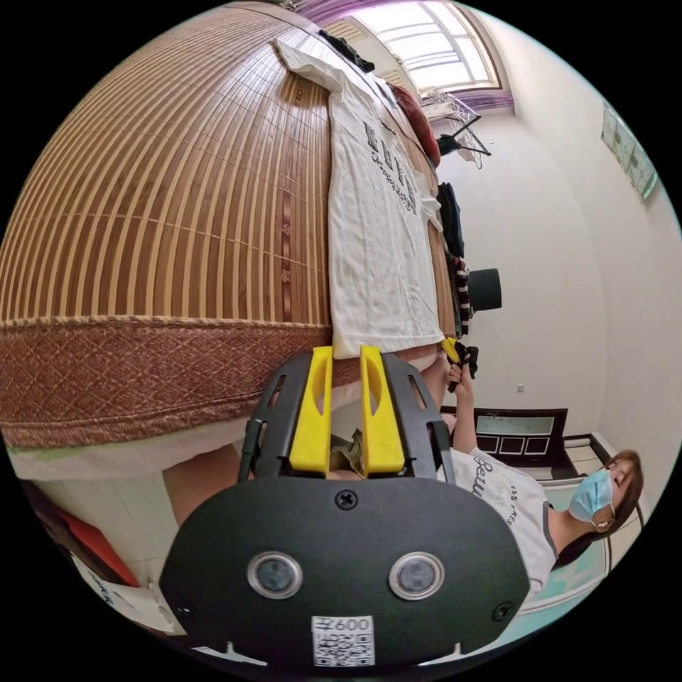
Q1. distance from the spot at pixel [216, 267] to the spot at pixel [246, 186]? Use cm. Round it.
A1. 9 cm

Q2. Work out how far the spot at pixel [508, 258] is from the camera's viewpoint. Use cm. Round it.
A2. 250 cm

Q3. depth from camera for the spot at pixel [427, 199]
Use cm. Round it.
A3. 76 cm

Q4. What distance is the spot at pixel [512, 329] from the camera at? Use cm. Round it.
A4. 258 cm

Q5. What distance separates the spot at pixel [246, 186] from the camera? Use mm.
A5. 139 mm

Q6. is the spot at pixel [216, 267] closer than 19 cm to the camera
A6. yes

